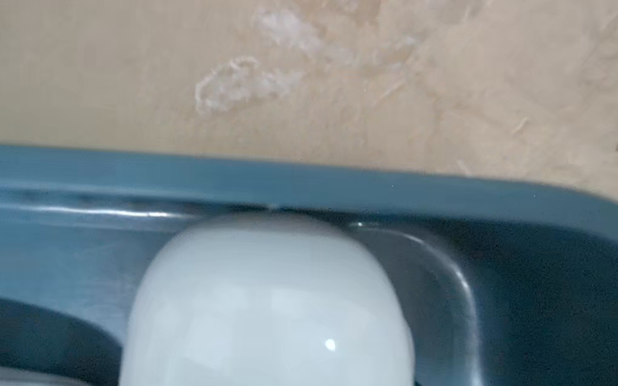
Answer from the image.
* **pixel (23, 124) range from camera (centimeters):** 11
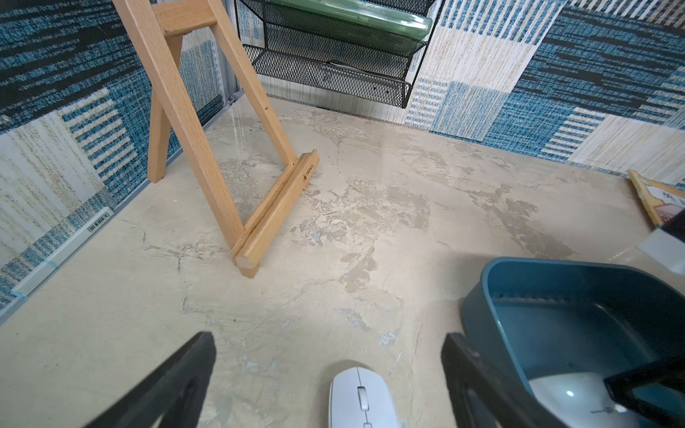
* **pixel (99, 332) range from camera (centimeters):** 22
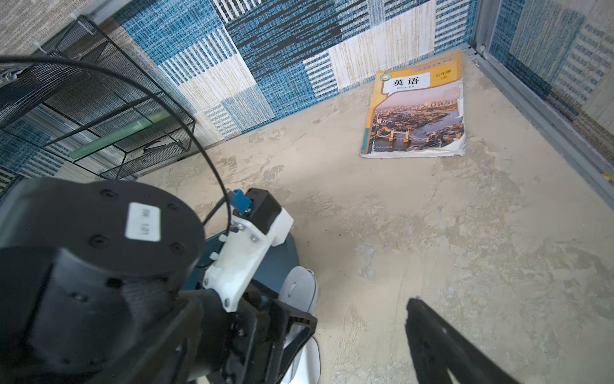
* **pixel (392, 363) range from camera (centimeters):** 28
